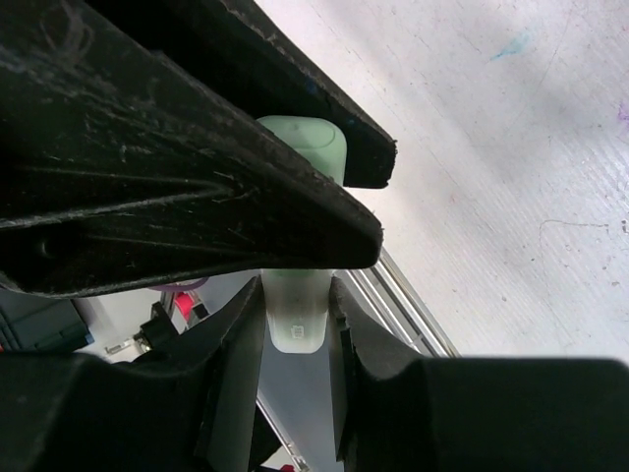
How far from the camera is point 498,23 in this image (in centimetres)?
19.3

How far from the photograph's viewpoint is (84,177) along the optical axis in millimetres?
69

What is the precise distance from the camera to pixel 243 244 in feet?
0.274

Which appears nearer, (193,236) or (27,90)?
(27,90)

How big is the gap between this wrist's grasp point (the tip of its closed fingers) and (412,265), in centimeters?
18.2

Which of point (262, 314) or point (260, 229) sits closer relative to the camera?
point (260, 229)

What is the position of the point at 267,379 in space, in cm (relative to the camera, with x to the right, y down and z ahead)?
(-8.6, 25.1, 70.5)

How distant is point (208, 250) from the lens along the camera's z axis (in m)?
0.087

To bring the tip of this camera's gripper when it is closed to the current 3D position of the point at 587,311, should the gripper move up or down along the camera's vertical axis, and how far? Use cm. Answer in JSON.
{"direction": "down", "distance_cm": 2.3}

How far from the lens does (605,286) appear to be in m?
0.206

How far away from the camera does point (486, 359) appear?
1.37 inches

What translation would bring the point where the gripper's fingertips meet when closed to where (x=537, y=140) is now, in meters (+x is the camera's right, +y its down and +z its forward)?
(0.124, -0.070, 0.053)

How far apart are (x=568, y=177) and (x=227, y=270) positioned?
0.192 m

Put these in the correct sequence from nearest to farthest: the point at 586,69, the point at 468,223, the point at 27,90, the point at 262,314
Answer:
the point at 27,90 < the point at 262,314 < the point at 586,69 < the point at 468,223

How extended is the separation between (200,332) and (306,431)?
65.7 centimetres

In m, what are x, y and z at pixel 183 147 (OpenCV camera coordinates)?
(-0.021, -0.015, 0.062)

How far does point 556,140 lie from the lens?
19.5 centimetres

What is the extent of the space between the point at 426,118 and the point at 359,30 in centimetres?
7.5

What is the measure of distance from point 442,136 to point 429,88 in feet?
0.099

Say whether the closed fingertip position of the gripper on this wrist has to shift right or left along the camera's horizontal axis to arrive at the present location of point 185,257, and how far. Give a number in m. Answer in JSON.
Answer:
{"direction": "left", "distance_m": 0.023}

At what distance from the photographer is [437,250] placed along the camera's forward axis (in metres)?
0.284

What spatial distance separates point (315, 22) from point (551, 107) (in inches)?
6.86

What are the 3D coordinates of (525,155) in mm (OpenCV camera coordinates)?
(116, -47, 210)

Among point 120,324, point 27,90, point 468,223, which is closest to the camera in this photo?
point 27,90

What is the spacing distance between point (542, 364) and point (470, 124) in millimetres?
219

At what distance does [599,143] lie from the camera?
182mm

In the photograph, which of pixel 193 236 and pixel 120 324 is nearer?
pixel 193 236
